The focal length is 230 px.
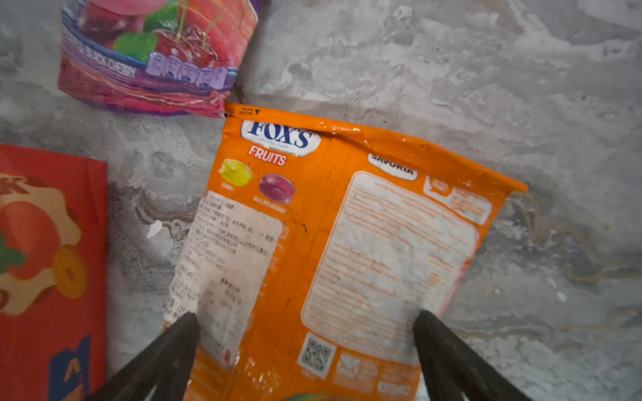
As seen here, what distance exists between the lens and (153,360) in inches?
2.70

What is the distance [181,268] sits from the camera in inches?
4.11

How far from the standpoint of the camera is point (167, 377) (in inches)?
3.06

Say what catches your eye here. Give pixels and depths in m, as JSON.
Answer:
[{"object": "orange packet", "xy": [347, 226], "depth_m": 0.090}]

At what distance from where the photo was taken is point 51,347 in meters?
0.10

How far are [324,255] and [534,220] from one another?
9.6cm

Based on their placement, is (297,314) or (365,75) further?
(365,75)

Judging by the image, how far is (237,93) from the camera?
0.13m

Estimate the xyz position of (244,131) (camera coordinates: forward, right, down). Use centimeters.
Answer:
(11.0, -3.0, -3.0)

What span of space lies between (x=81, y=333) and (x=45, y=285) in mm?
35

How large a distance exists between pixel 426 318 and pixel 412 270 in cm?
1.7

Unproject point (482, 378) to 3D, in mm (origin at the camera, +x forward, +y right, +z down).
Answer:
(60, 48, 46)

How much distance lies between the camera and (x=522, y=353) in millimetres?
97

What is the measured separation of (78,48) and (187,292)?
0.463 feet

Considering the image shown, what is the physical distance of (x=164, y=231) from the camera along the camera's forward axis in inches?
5.39

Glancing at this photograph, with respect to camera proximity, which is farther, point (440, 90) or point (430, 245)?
point (440, 90)

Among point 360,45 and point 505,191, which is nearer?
point 505,191

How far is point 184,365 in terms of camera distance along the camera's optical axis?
0.277ft
